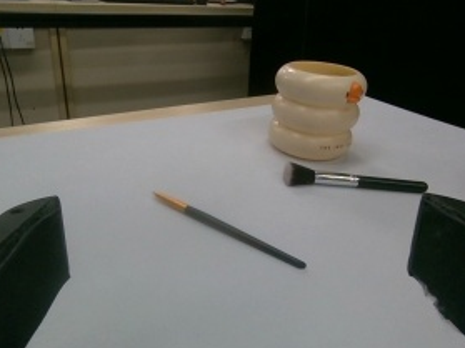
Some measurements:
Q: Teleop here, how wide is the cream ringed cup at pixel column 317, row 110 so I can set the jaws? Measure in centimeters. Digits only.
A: 9.9
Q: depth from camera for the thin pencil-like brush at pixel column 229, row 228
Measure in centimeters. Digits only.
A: 29.5
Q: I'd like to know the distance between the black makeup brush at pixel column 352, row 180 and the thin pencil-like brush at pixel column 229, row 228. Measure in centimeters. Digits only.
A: 16.0
